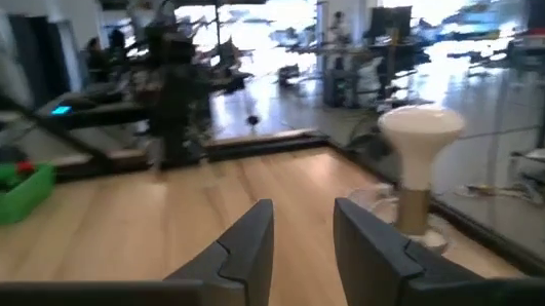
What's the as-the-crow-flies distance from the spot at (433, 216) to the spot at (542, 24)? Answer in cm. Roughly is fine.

roughly 292 centimetres

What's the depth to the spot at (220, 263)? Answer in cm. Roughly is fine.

Maybe 6 centimetres.

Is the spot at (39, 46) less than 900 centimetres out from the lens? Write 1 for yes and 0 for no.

1

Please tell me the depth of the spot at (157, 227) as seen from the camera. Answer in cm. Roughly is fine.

50 centimetres or so.

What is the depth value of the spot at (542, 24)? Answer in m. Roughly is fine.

It's 2.48 metres away.

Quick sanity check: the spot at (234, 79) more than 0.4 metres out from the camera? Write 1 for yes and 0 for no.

1

